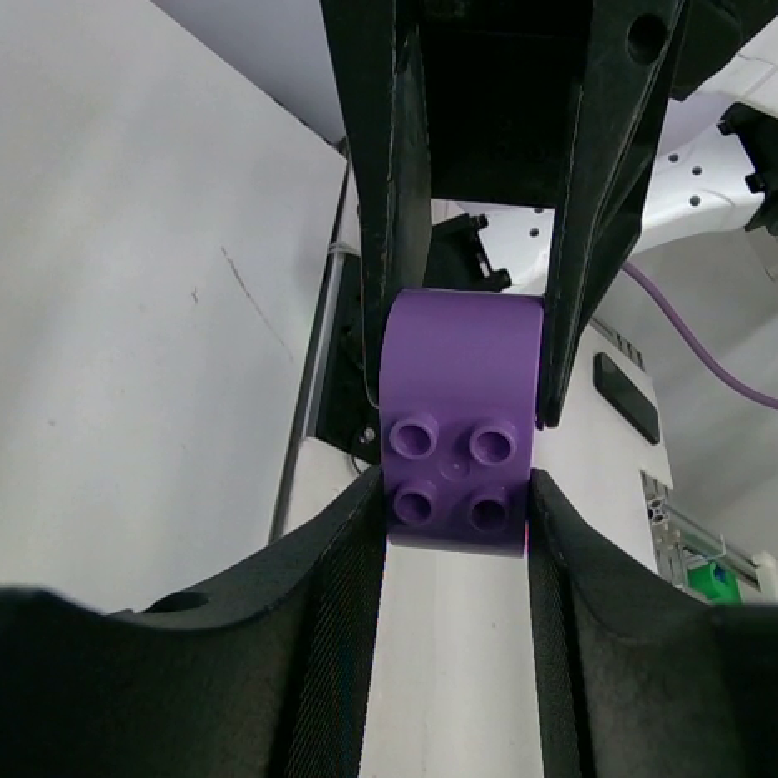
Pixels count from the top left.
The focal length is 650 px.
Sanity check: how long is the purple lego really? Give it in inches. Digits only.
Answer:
2.2
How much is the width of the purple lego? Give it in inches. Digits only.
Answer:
1.2
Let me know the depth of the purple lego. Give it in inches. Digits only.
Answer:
5.1
